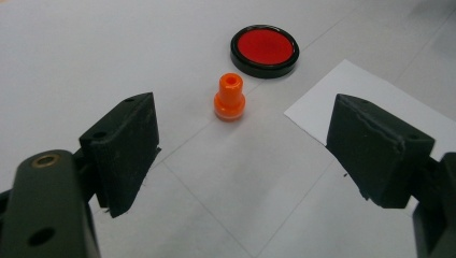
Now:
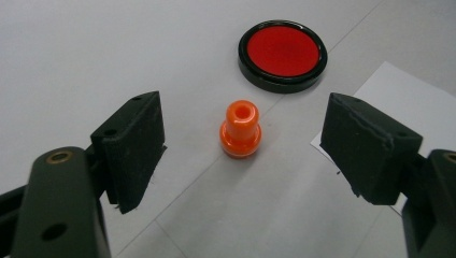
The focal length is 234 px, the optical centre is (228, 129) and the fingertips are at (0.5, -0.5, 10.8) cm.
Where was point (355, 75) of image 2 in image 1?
[321, 68]
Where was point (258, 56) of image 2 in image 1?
[246, 50]
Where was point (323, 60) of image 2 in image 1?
[296, 53]
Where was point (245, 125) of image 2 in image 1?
[233, 89]
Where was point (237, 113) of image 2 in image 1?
[227, 81]
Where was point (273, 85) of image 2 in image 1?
[257, 71]
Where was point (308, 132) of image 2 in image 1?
[282, 106]
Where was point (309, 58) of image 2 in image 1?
[285, 52]
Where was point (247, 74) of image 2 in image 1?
[237, 63]
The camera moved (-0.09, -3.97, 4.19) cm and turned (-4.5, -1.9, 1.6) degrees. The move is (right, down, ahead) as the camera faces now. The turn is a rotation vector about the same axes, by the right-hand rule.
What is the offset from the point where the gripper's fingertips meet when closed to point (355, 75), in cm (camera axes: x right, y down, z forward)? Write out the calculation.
Same point in image 1: (321, 68)
Lens distortion: small
Corrected for the turn = (321, 68) rotated by (4.5, 1.9, -1.6) degrees = (330, 44)
Parallax in y = 44 - 75 = -31 px
Pixels from centre = 44 - 129 = -85 px
Depth = (focal length * move down - pixels from centre * move ahead) / parallax = (234 * (-3.97) - (-85) * 4.19) / (-31) = (-928.98 - (-356.15)) / (-31) = -572.83 / (-31) = 18.5 cm
Right of the camera: about 10.2 cm
Down from the camera: about -4.3 cm
From the fingertips = (right, down, depth) - fingertips = (10.2, -4.3, 18.5) - (0.5, -0.5, 10.8) = (9.7, -3.8, 7.7) cm
Between the fingers? no
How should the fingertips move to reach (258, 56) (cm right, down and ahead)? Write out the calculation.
Same point in image 1: (246, 50)
Lens distortion: small
Corrected for the turn = (246, 50) rotated by (4.5, 1.9, -1.6) degrees = (252, 28)
Parallax in y = 28 - 56 = -28 px
Pixels from centre = 28 - 129 = -101 px
Depth = (focal length * move down - pixels from centre * move ahead) / parallax = (234 * (-3.97) - (-101) * 4.19) / (-28) = (-928.98 - (-423.19)) / (-28) = -505.79 / (-28) = 18.1 cm
Right of the camera = (x - centre x) * depth / focal length = (258 - 228) * 18.1 / 234 = 2.3 cm
Down from the camera = (y - centre y) * depth / focal length = (56 - 129) * 18.1 / 234 = -5.6 cm
From the fingertips = (right, down, depth) - fingertips = (2.3, -5.6, 18.1) - (0.5, -0.5, 10.8) = (1.8, -5.1, 7.3) cm
Between the fingers? no
